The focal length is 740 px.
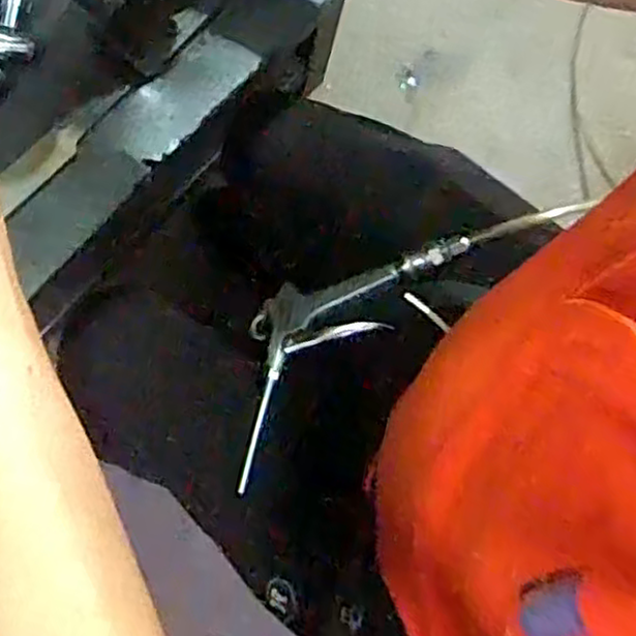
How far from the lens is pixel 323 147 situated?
611 mm

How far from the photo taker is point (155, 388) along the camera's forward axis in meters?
0.591

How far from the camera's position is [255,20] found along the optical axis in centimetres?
49.5

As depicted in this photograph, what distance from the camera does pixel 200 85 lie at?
477 millimetres

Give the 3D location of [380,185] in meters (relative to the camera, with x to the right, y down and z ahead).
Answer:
(0.048, -0.112, 0.611)

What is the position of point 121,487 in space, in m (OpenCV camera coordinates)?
(-0.155, 0.127, 0.579)

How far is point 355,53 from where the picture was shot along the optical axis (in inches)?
45.93

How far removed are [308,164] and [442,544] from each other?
1.133ft

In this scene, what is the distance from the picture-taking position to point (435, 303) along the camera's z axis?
580mm

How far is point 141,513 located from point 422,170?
352mm

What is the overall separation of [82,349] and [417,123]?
787 mm

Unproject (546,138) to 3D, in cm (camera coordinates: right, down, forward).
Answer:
(35.2, -29.3, 120.4)

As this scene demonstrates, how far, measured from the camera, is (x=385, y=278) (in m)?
0.589

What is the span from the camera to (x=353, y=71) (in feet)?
3.842

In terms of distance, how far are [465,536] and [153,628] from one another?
12.8 centimetres

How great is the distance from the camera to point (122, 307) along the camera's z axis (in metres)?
0.602
